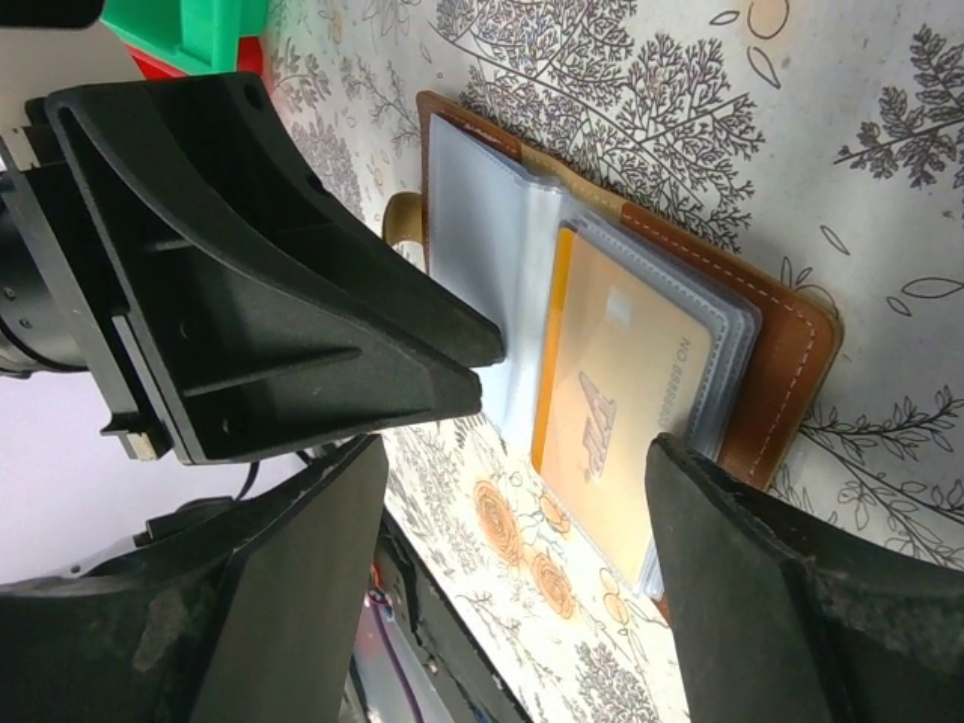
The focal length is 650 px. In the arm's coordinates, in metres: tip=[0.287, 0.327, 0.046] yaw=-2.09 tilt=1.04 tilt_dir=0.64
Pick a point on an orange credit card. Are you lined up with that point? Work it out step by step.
Orange credit card: at (618, 392)
Going straight down, the gripper lands at: (615, 408)
Error right in the image ~ 0.001 m
Error up in the image ~ 0.005 m
Image right, in the arm's axes = (cos(yaw), sin(yaw)) = (cos(-2.09), sin(-2.09)) = (-0.496, -0.868)
Image up, in the arm's axes = (-sin(yaw), cos(yaw)) = (0.868, -0.496)
Move = error right * image right + error up * image up = 0.001 * (-0.496, -0.868) + 0.005 * (0.868, -0.496) = (0.004, -0.003) m
Goal = tip + move = (0.287, 0.327) + (0.004, -0.003) = (0.291, 0.324) m
Distance to move = sqrt(0.004**2 + (-0.003)**2) = 0.005 m
Lined up (within 0.02 m)? 0.005 < 0.02, so yes
